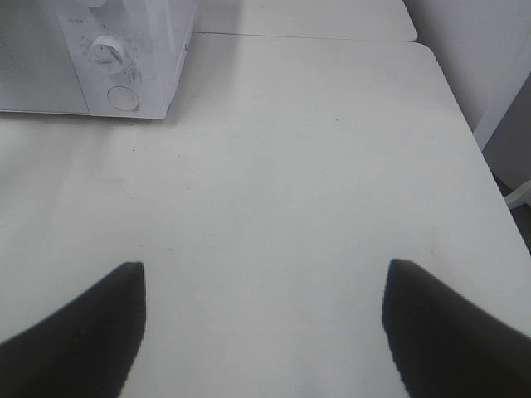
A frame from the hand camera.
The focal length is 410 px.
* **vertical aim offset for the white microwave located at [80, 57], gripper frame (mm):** 38 up
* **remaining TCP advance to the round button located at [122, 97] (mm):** 403
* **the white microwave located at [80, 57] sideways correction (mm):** 194 left
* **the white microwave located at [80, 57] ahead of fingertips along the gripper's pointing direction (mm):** 379
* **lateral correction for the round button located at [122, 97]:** left
